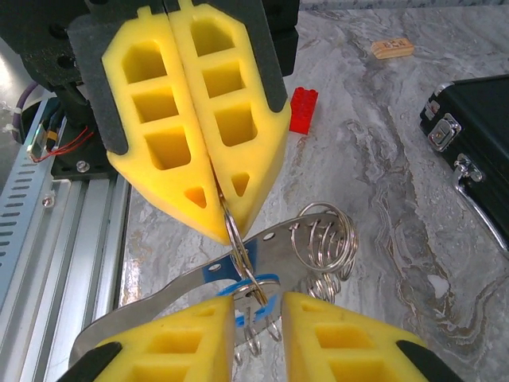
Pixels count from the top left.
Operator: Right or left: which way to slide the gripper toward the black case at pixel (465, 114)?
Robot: Right
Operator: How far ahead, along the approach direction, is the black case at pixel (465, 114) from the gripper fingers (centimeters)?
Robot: 26.2 centimetres
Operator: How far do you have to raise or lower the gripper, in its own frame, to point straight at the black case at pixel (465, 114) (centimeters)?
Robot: 0.5 centimetres up
